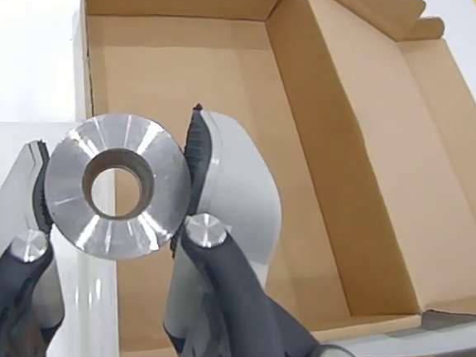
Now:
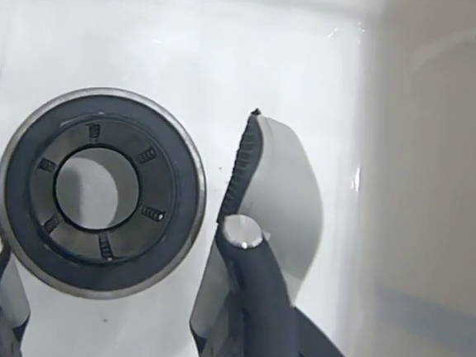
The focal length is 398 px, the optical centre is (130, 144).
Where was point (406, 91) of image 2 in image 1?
hidden
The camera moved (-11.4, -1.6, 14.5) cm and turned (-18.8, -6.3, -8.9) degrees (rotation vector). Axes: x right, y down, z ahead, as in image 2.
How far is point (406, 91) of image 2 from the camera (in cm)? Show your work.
Match in image 1: hidden, so can't triangulate
Depth by eye ~ 15.7 cm
